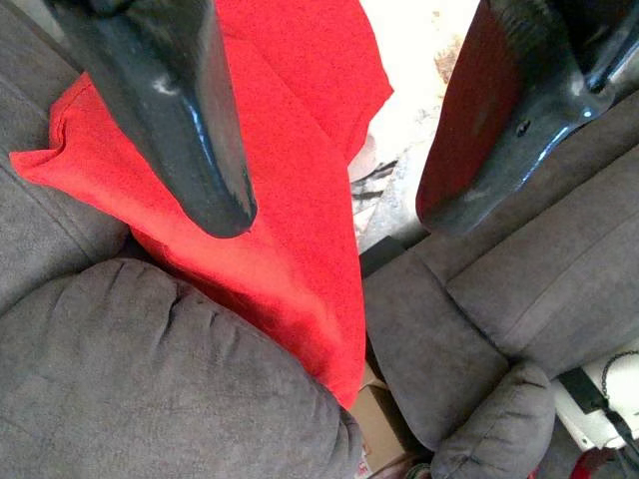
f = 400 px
**Quick one: depth of the spot at <607, 256> (centimetres)?**
76.1 cm

**what is distance of the spot at <273, 337> to the camera
Measure in centimetres.**
32.0 cm

**How far does the spot at <276, 367> lie from the point of view of this shot (centimetres)?**
25.3 cm

**what depth is the spot at <428, 192> at
Measure in centimetres.**
9.6 cm

